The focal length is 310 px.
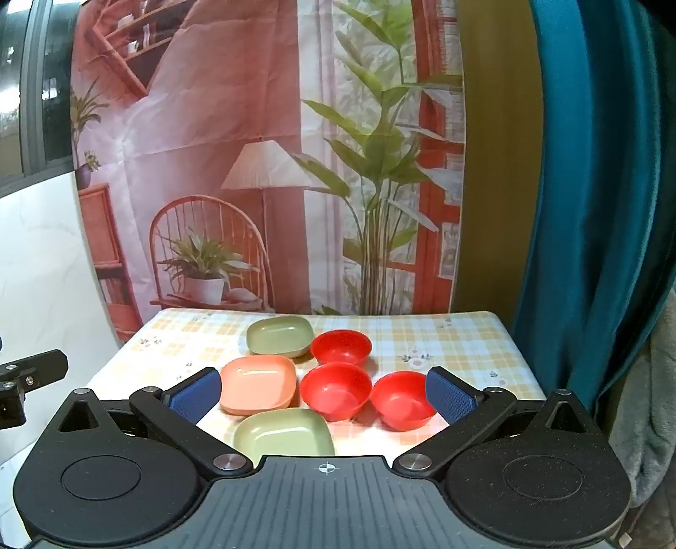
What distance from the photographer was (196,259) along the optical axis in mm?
906

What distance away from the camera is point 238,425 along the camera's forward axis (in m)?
0.455

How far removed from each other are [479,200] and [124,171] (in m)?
1.051

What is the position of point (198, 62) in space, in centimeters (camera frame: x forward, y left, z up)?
(62.8, 33.9, 62.8)

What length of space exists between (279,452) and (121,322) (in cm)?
100.8

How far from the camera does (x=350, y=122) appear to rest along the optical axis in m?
0.668

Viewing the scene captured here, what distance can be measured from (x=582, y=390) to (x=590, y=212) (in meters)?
0.277

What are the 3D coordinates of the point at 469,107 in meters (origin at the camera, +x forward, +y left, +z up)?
(0.616, -0.356, 0.460)

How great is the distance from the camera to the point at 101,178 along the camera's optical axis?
82.0 cm

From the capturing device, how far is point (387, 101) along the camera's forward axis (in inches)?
24.79

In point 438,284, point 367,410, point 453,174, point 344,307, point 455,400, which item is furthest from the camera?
point 344,307

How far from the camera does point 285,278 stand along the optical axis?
0.895m

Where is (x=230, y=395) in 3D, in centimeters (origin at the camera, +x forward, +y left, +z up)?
(55.8, 17.7, -18.9)

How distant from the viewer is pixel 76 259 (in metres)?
1.017

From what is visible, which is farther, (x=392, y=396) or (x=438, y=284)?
(x=438, y=284)

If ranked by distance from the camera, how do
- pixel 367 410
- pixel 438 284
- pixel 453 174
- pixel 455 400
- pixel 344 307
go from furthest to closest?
pixel 344 307 > pixel 438 284 > pixel 453 174 > pixel 367 410 > pixel 455 400

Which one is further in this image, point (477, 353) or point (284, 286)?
point (284, 286)

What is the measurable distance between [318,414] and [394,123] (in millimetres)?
643

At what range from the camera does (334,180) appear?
742 millimetres

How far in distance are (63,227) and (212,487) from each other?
140.1 cm

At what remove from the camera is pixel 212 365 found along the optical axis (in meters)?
0.647

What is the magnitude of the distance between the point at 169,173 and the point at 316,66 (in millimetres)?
507

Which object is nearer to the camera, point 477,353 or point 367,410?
point 367,410
